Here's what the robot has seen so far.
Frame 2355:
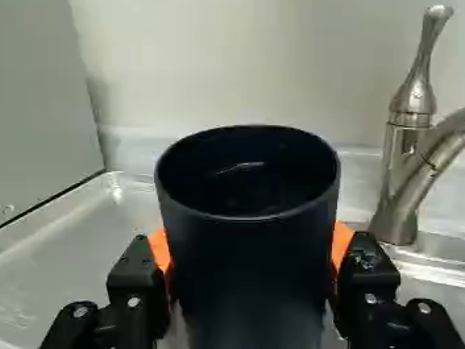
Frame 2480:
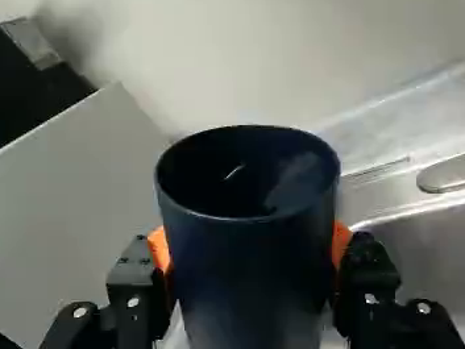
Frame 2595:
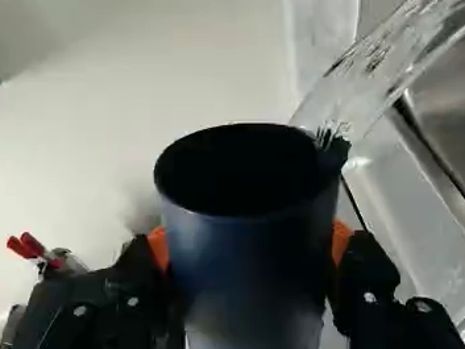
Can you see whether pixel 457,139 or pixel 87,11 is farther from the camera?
pixel 87,11
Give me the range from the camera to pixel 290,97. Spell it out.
twenty-one inches
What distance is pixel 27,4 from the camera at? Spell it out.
sixteen inches
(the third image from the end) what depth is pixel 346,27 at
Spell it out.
sixteen inches
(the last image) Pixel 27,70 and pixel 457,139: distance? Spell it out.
twenty-two inches
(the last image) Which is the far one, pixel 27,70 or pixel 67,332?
pixel 27,70
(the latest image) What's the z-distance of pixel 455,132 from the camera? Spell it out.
eleven inches
